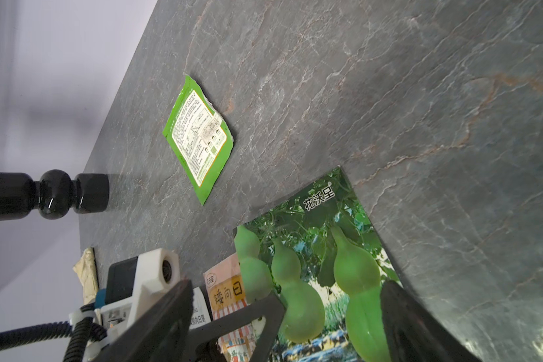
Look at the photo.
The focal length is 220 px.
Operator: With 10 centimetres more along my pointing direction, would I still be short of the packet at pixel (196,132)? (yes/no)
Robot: Yes.
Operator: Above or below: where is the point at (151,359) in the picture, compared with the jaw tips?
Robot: Below.
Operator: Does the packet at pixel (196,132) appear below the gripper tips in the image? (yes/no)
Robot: No.
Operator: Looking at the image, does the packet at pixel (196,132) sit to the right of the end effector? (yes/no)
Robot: No.
